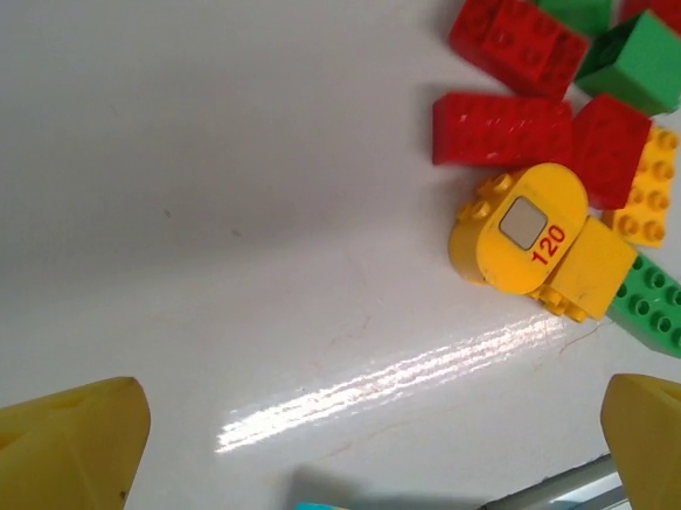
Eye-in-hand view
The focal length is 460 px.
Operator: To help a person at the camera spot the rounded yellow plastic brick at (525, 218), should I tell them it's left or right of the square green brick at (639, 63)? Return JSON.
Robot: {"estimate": "left"}
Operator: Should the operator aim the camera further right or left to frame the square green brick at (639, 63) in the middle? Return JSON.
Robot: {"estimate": "right"}
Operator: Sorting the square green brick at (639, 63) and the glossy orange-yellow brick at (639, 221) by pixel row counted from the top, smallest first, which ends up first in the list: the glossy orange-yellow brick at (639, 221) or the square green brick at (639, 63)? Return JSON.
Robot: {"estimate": "the square green brick"}
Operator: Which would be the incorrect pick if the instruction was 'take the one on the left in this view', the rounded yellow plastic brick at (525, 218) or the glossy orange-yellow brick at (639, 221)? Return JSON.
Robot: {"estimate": "the glossy orange-yellow brick"}
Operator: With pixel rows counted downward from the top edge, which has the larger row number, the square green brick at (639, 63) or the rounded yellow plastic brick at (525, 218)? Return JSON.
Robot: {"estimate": "the rounded yellow plastic brick"}
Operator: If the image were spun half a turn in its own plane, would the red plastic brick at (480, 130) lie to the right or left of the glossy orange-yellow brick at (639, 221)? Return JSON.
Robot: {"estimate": "right"}
